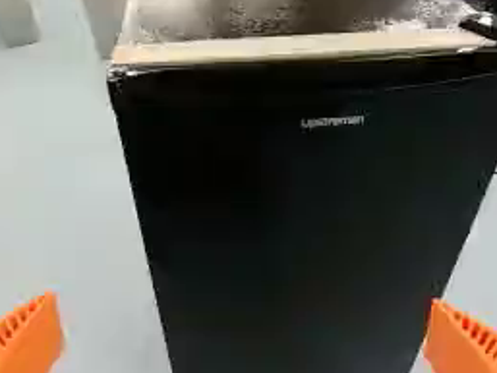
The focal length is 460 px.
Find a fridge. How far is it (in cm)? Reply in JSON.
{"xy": [314, 114], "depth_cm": 50.7}
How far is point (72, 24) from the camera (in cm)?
284.1
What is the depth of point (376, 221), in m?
0.626
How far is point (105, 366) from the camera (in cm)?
107.7
